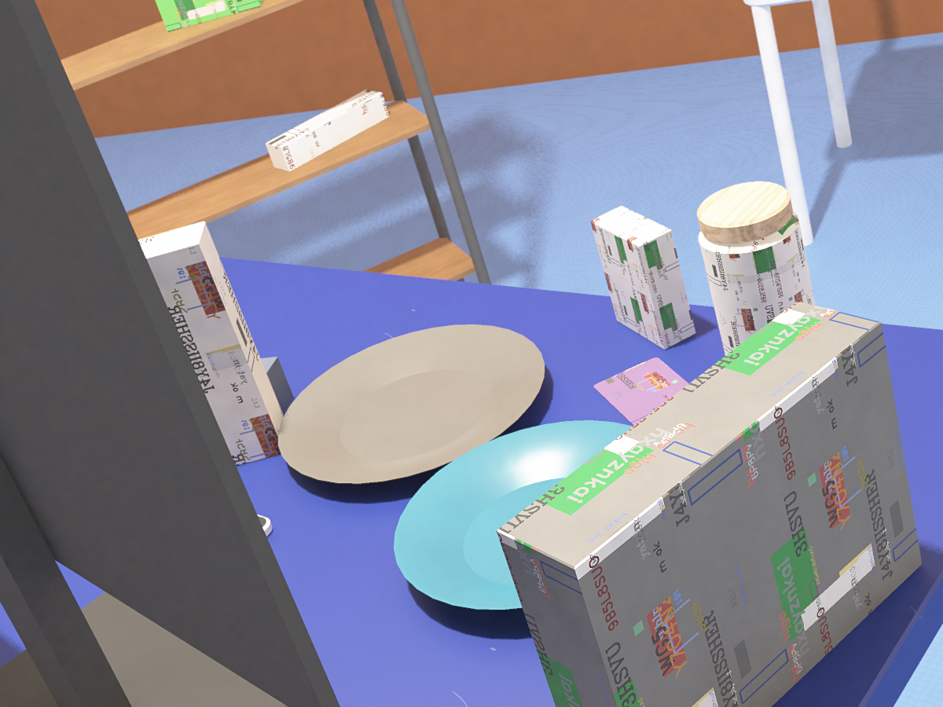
Q1. Which is closest to the camera between the jar at (752, 258) and the box at (725, 528)?
A1. Pretty sure it's the box.

Q2. The plate at (411, 404) from the jar at (752, 258), distance?
A2. About 30.7 cm, straight-line.

Q3. For my depth test, please say which of the plate at (411, 404) and pixel (721, 551) is the farther object.
A3. The plate at (411, 404) is further.

Q4. What is the distance between the camera and pixel (452, 346)?
A4. Somewhere near 118.9 cm.

Q5. Length of the straight line joining pixel (843, 597) and pixel (87, 280)?
A5. Approximately 44.0 cm.

Q6. Give me the range from the camera to pixel (564, 71).
A6. Estimated at 357.5 cm.

